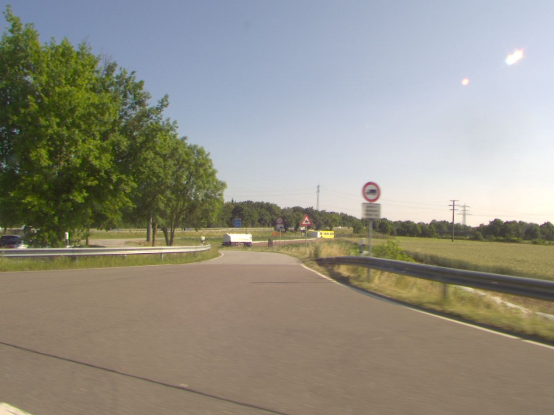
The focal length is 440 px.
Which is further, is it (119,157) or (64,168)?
(119,157)

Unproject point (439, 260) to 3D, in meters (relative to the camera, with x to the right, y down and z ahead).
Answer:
(20.08, 6.34, 53.80)

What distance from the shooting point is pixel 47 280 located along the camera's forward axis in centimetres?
1272

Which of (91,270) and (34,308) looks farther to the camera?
(91,270)

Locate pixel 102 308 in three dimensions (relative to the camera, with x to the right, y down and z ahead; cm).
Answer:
(-320, 179, 812)

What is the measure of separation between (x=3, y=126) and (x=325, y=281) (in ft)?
47.2

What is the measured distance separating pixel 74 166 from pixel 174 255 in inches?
237

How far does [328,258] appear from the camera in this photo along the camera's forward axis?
60.5 ft

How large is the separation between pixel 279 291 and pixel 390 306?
287cm

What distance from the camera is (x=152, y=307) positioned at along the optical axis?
8.18m

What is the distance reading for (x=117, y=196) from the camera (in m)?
20.7

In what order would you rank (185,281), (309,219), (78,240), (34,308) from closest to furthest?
1. (34,308)
2. (185,281)
3. (78,240)
4. (309,219)

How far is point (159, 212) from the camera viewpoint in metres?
32.9

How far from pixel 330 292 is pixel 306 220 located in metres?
19.7

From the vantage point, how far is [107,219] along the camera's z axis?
48365 millimetres

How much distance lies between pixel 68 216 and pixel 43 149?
539cm

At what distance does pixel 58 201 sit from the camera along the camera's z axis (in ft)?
67.4

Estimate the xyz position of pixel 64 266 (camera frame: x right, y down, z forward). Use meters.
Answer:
(-8.04, 2.19, 16.83)

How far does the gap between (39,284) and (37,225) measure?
1011 cm

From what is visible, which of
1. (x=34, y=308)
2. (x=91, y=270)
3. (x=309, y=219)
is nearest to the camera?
(x=34, y=308)

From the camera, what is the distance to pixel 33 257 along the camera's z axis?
17.1 metres

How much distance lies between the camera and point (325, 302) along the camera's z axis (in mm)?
9044

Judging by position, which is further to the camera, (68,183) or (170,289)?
(68,183)
